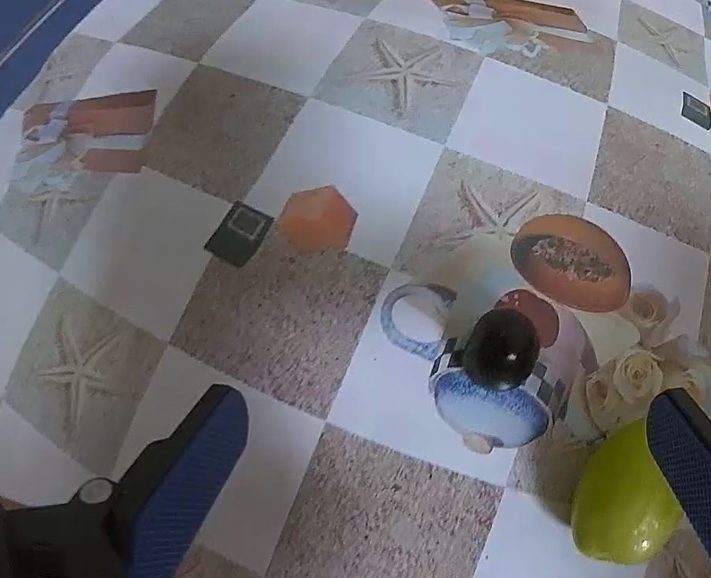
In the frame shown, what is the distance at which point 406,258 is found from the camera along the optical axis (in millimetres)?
180

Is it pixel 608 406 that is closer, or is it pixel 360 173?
pixel 608 406

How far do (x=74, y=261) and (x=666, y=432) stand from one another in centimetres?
21.7

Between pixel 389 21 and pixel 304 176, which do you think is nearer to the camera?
pixel 304 176

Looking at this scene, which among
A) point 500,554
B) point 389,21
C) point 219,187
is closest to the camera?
point 500,554

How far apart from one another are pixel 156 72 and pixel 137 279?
0.113 meters

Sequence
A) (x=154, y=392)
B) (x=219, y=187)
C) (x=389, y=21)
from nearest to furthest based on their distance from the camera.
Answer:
1. (x=154, y=392)
2. (x=219, y=187)
3. (x=389, y=21)

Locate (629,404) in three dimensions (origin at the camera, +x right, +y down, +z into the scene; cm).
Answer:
(10.1, 4.6, 15.7)

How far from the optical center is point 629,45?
0.220 meters

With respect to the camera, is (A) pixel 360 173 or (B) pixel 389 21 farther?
(B) pixel 389 21

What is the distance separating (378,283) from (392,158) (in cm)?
5.5

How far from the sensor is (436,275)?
0.583 ft

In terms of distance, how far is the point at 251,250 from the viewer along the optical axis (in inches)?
7.19

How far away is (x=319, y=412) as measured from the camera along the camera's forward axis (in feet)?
0.533

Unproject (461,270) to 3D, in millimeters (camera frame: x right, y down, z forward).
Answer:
(40, -7, 178)

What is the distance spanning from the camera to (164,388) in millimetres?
166

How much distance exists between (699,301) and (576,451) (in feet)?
0.286

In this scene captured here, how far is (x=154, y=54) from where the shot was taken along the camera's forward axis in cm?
22.2

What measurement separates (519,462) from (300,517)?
77mm

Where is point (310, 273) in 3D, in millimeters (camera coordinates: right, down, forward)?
(-17, -5, 179)

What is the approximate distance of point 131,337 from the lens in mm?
173

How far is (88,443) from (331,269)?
0.119 m

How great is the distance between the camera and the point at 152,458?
82 mm
